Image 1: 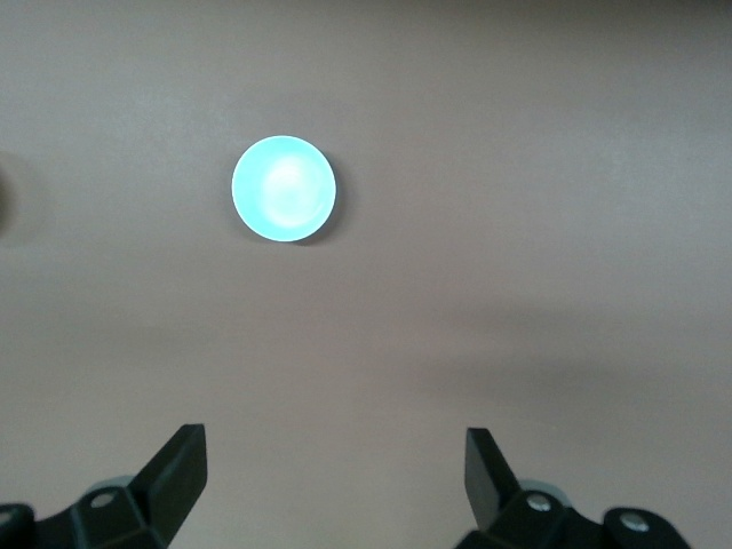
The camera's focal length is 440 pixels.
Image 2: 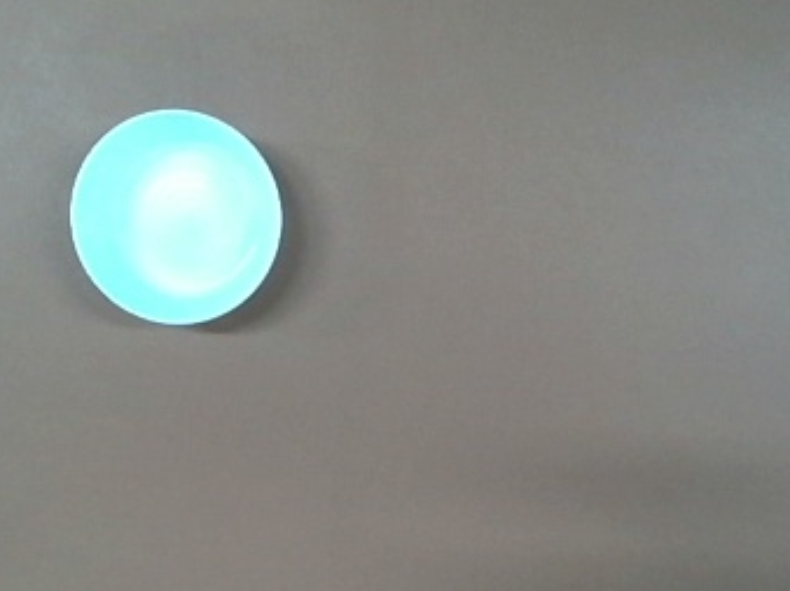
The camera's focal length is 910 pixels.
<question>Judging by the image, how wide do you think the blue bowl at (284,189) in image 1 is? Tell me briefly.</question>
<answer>About 12.4 centimeters, judging by the image.</answer>
